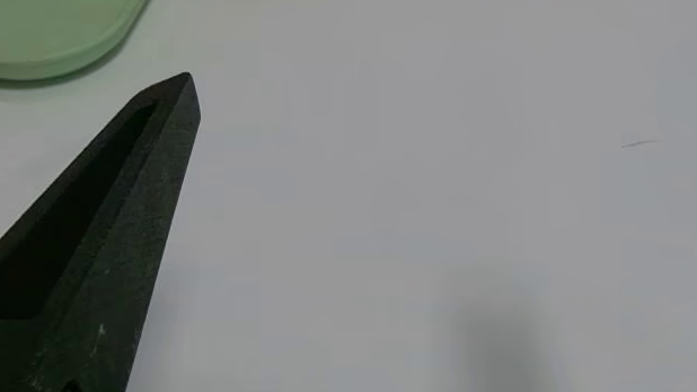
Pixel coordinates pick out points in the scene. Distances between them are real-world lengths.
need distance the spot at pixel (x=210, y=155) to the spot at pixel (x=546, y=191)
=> 11.5 centimetres
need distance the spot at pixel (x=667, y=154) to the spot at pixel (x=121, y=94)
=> 20.1 centimetres
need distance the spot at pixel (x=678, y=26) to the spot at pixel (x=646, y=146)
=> 9.2 centimetres
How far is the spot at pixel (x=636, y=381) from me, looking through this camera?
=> 20.4 centimetres
